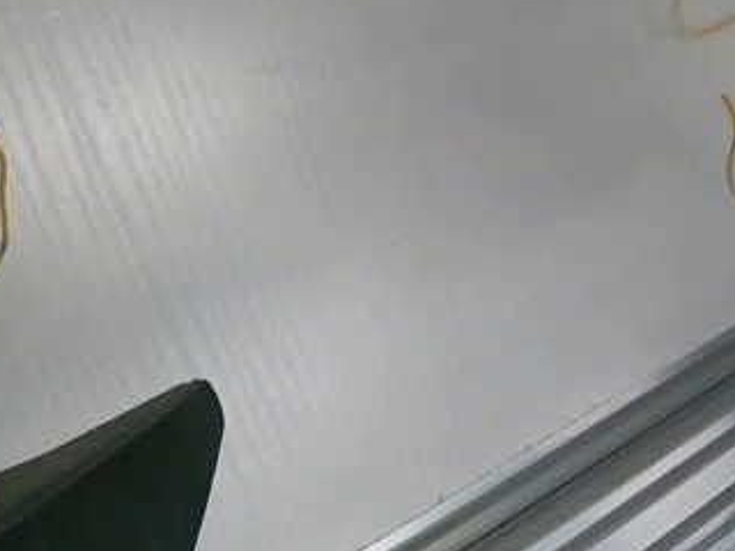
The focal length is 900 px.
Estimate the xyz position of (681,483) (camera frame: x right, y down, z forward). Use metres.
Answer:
(0.150, 0.100, 0.415)

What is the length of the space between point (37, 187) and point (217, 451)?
143mm

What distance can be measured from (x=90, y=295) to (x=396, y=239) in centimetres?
10.4

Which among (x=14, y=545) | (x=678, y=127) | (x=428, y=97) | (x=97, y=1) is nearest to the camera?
(x=14, y=545)

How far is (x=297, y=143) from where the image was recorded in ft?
0.992

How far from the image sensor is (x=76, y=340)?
27.7cm

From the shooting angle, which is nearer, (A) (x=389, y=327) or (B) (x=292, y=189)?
(B) (x=292, y=189)

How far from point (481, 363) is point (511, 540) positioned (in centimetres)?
8.0

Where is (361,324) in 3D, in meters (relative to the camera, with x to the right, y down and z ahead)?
(-0.001, 0.018, 0.322)

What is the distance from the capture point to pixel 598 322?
0.376 metres

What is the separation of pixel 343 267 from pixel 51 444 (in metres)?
0.107

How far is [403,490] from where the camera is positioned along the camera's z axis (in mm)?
339

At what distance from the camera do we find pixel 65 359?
0.276 m

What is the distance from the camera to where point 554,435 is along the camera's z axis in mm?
373

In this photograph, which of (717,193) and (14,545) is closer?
(14,545)

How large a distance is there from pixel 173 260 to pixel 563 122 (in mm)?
163

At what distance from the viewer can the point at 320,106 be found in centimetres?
30.5

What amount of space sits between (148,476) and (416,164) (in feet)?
0.712

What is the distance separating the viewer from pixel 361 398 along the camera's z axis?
12.81 inches

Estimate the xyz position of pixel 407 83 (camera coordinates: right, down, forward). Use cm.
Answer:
(1.5, -6.7, 31.9)

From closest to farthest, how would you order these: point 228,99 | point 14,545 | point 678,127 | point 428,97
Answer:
point 14,545 < point 228,99 < point 428,97 < point 678,127

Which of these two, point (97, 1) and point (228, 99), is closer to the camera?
point (97, 1)

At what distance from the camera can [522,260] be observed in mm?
353
